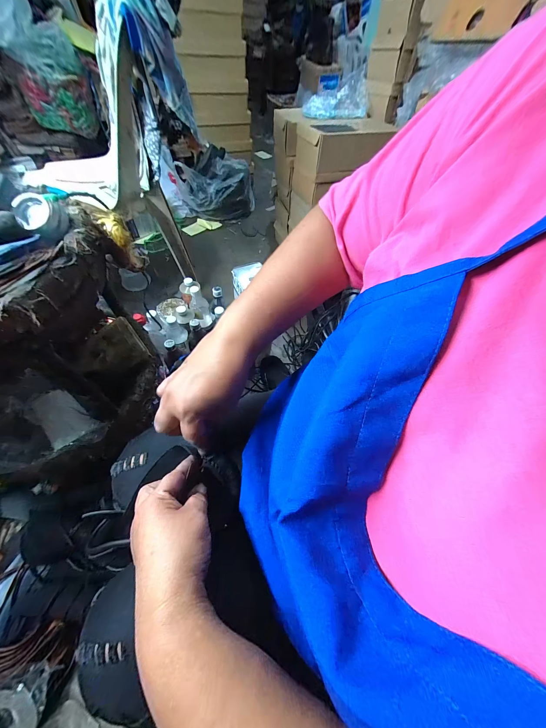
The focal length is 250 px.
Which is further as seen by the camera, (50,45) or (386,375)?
(50,45)

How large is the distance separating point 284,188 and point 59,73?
97.8 cm

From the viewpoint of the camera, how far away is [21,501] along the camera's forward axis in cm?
59.3

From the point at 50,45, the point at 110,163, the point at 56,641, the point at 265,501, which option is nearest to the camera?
the point at 265,501

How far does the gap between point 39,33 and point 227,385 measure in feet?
5.250

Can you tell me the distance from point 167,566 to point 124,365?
1.381ft

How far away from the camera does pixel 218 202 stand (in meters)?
1.298

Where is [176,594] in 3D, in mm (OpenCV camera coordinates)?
(-65, 156, 170)

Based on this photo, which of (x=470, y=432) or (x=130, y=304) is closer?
(x=470, y=432)

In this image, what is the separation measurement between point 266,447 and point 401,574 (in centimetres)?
18.2

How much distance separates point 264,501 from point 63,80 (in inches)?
67.70

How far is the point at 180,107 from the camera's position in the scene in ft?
2.004

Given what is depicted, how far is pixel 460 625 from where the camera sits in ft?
0.351

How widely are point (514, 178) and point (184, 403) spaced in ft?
0.871

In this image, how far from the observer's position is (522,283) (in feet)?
0.390

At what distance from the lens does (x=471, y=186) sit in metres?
0.137

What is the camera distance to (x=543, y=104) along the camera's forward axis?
0.374ft

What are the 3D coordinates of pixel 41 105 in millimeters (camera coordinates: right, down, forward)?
(-965, -1075, 1048)

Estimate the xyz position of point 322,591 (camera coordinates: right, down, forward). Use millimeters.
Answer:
(24, 110, 122)

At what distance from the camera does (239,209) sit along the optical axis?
4.643ft

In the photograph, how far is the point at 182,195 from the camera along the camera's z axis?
4.381 ft

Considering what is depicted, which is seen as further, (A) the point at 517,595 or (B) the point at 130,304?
(B) the point at 130,304

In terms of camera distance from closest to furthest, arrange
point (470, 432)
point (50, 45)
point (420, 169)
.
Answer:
point (470, 432) → point (420, 169) → point (50, 45)
